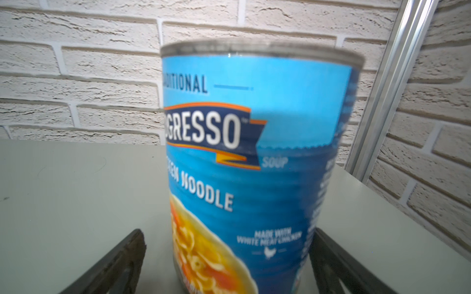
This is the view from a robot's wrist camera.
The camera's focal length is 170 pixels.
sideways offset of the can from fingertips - right: 1.1cm
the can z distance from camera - 5.1cm
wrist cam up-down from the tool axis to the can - up: 7.6cm
